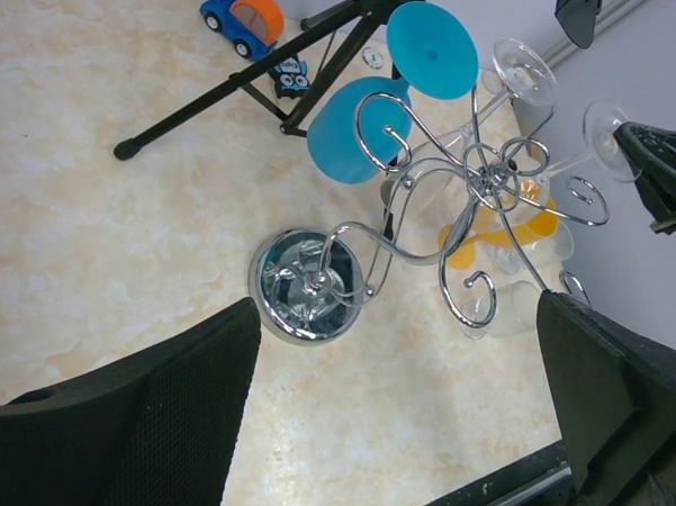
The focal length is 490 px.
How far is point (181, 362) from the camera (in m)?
0.09
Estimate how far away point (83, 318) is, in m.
0.46
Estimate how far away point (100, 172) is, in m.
0.51
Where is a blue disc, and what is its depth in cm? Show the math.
Pixel: (431, 47)
Edge pixels: (395, 9), (468, 90)
Span in the image = sqrt((468 - 395)^2 + (90 - 9)^2) = 109 px
Real span ≈ 7.4 cm
Depth = focal length * real span / span in the image = 490 * 7.4 / 109 = 33.3 cm
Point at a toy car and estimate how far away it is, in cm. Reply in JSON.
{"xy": [246, 17], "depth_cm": 62.1}
